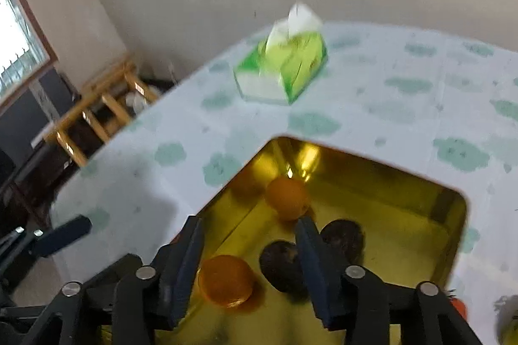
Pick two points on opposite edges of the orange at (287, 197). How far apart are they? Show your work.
Actual span: about 3.3 cm
Edge pixels: (271, 208), (305, 186)
Span in pixels = sqrt((305 - 271)^2 + (208 - 186)^2) = 40 px
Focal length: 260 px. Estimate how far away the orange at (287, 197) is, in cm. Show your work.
Distance from the camera = focal length * actual span / span in pixels = 260 * 3.3 / 40 = 21.4 cm
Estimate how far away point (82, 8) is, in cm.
189.1
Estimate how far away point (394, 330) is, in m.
0.127
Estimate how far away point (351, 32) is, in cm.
47.4
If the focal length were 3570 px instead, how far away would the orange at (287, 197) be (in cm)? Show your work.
Distance from the camera = focal length * actual span / span in pixels = 3570 * 3.3 / 40 = 294.5 cm
